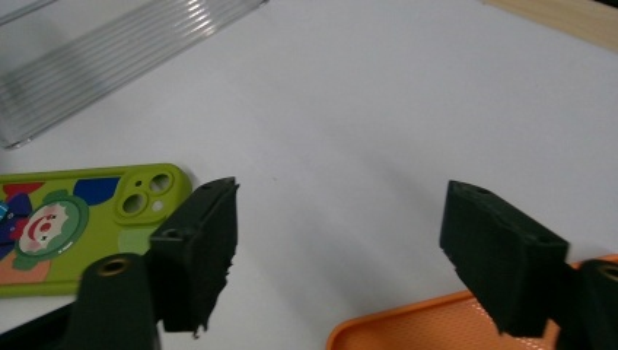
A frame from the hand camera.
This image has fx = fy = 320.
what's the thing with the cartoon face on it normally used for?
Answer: it's a phone case, used to protect a phone from bumps and scratches.
i need the depth for pixel (x=255, y=324)
Write numbers in words.
Answer: Six inches.
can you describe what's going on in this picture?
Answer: a black two-fingered gripper is open above a white surface. there's a green phone case with a cartoon face on the left, part of an orange tray or basket at the bottom right, and a clear or metallic ridged rack at the top left. a strip of light wood shows in the top right corner.
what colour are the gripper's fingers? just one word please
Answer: black
In this image, which is closer: the point near (x=439, y=325) or pixel (x=564, y=72)?
Answer: The point near (x=439, y=325).
